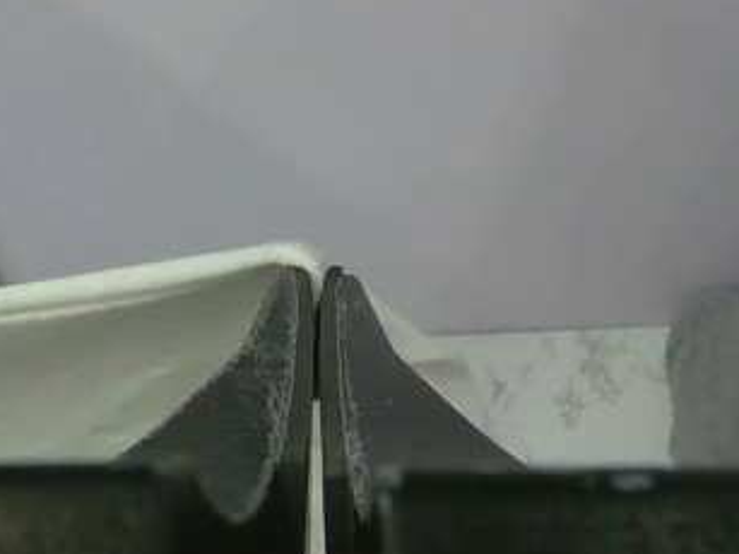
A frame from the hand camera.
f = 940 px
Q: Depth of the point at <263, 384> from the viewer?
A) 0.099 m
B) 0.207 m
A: A) 0.099 m
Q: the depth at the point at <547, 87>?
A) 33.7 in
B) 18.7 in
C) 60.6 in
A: A) 33.7 in
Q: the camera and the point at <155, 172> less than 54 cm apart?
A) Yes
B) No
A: B) No
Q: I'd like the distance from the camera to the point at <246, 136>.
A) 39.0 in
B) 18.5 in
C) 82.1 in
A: A) 39.0 in
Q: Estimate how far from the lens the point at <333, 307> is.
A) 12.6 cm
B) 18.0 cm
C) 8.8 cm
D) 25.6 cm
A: A) 12.6 cm
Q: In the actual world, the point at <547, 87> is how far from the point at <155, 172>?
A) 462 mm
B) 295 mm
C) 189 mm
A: A) 462 mm
